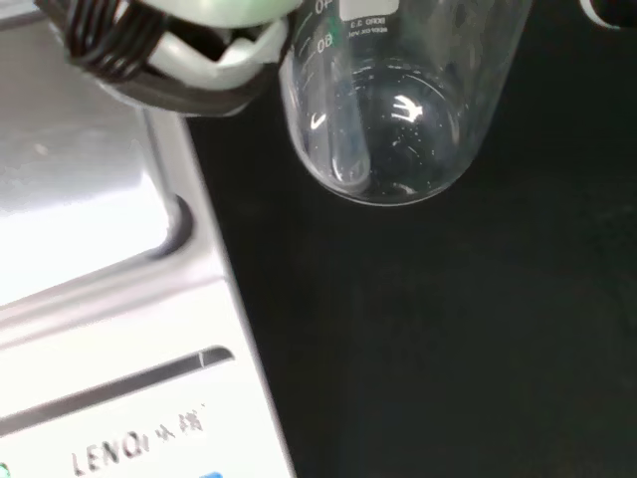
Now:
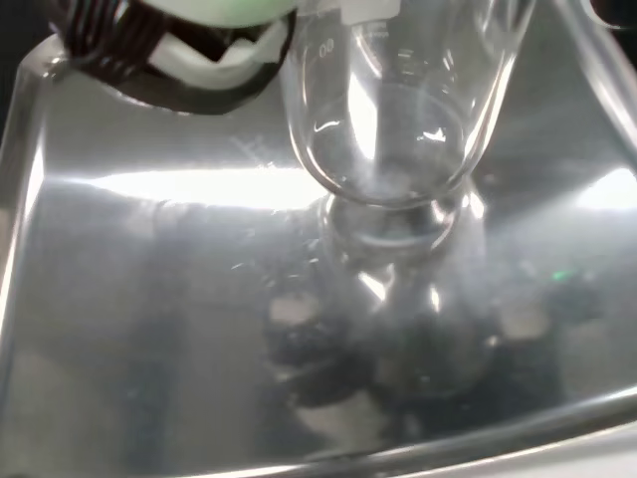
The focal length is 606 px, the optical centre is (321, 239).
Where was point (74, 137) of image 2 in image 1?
out of view
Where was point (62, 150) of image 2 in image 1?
out of view
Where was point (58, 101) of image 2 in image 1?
out of view
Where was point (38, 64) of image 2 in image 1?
out of view
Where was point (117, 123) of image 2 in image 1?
out of view
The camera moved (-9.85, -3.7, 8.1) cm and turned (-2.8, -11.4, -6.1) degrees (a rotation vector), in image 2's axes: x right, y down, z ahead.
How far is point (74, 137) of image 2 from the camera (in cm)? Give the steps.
Match in image 1: out of view, so can't triangulate
Depth: about 19.6 cm
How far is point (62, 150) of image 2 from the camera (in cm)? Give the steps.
Match in image 1: out of view, so can't triangulate
Depth: about 19.4 cm
